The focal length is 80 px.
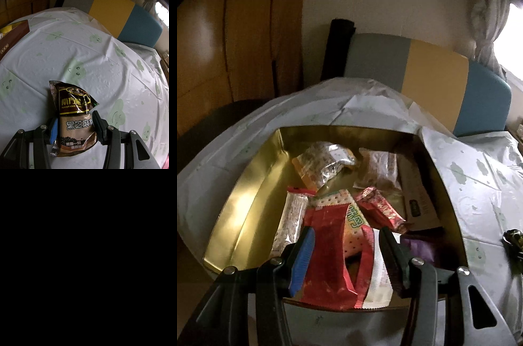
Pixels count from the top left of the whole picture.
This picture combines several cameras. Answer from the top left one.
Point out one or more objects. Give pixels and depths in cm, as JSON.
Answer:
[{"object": "white tablecloth", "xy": [103, 65], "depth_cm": 18.8}, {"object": "brown black-sesame packet", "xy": [76, 114], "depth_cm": 9.1}]

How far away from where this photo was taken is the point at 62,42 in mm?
192

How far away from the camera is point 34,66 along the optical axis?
13.8cm

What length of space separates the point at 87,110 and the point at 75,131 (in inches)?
1.19

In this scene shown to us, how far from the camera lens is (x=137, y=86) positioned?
0.634ft

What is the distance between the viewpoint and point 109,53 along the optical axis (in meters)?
0.220

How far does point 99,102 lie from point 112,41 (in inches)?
9.80

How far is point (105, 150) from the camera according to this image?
0.101 metres

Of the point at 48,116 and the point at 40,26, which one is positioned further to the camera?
the point at 40,26

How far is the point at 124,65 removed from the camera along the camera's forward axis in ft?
0.709

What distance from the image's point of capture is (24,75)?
123 mm

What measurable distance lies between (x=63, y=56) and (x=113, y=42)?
0.216 metres

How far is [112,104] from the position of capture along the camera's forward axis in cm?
14.6

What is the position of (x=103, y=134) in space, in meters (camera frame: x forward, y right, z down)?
(0.068, 0.021, 0.050)

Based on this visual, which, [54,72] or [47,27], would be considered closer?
[54,72]

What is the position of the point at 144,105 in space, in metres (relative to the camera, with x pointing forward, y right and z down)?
(0.172, 0.171, 0.053)

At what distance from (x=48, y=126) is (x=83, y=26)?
36.5cm

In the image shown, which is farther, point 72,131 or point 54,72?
point 54,72
